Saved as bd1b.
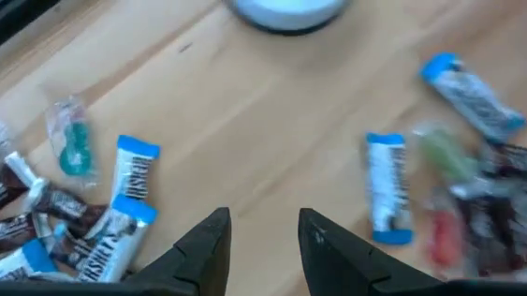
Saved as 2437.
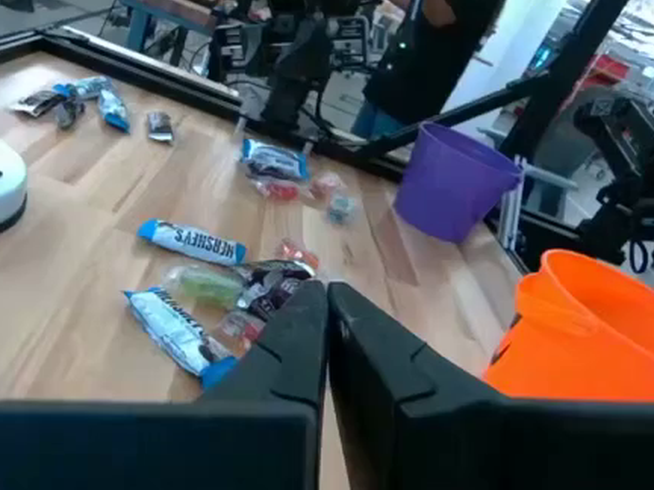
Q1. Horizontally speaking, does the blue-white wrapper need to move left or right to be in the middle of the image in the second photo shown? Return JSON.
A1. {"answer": "right"}

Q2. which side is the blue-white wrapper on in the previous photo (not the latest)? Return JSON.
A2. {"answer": "right"}

